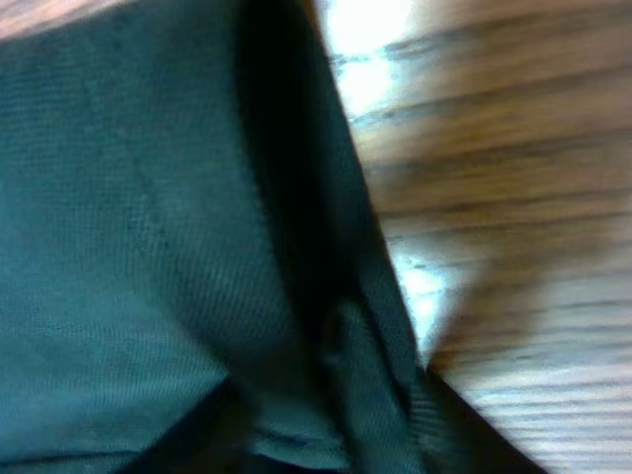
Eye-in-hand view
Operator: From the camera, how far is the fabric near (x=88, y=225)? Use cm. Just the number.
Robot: 8.3
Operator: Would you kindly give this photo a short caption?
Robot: Close-up of dark teal fabric on wood
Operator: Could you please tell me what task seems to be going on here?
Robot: The gripper seems to be handling or folding a piece of cloth.
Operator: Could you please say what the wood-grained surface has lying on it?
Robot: A dark, bluish-green cloth is lying on the wood-grained surface.
